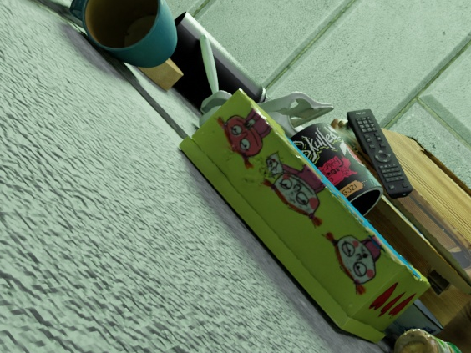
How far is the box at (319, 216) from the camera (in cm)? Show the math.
Edges: (205, 120), (397, 318)
Real size ≈ 24.1 cm
Size in the image = √((397 − 205)² + (318 − 120)²) = 276 px
Focal length ≈ 770 px
Depth = focal length × real size ÷ size in the image = 770 × 24.1 ÷ 276 = 67.2 cm
